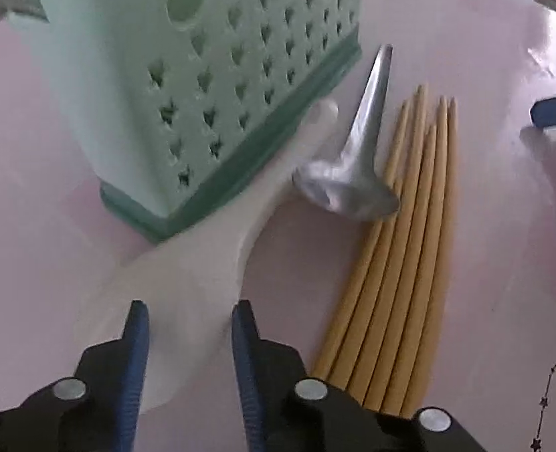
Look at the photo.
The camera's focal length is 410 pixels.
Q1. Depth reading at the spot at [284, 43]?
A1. That's 164mm.

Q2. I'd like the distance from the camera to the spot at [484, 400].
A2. Maybe 135mm.

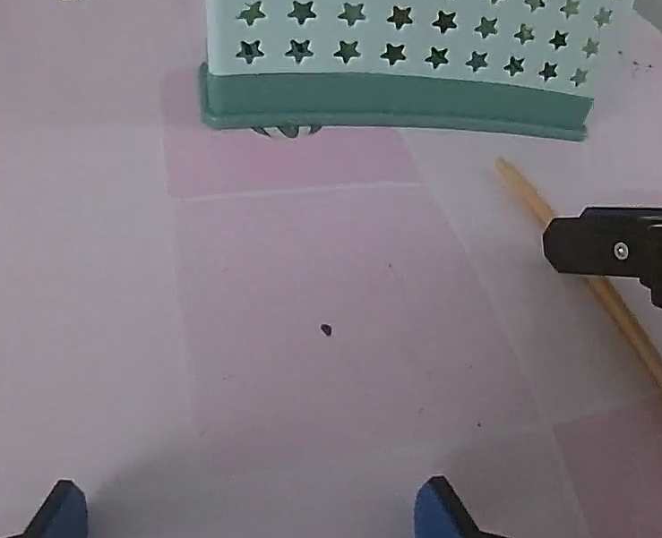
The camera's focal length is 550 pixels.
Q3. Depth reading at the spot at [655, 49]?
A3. That's 392mm.

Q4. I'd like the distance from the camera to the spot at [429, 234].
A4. Maybe 185mm.

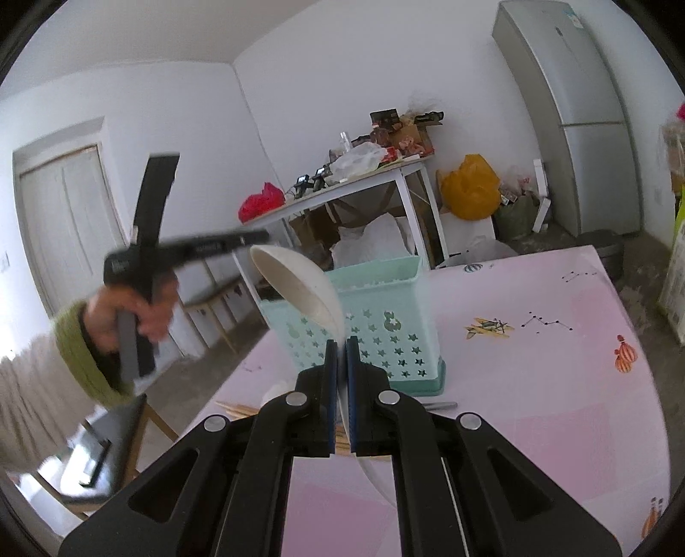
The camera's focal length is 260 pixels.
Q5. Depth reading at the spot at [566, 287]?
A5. That's 294mm.

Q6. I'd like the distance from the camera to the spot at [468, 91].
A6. Maybe 1427mm.

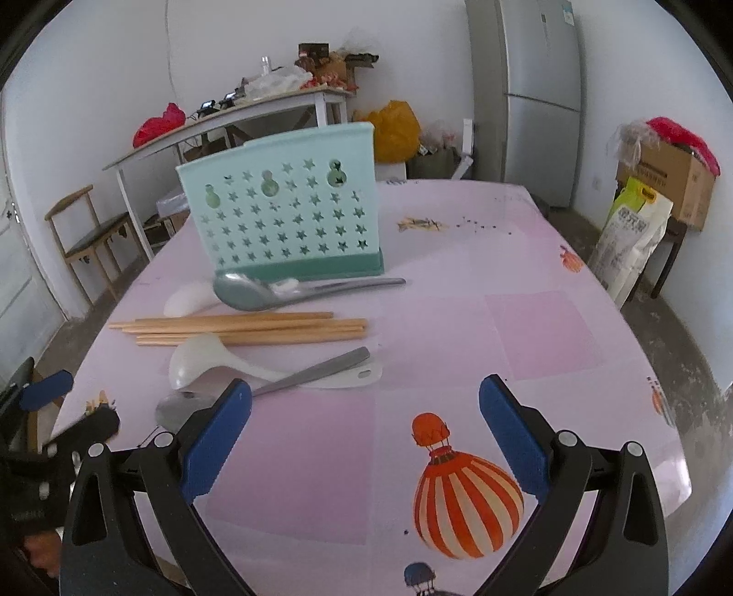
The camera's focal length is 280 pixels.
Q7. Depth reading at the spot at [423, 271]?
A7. That's 276mm.

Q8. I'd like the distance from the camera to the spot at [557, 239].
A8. Maybe 310mm.

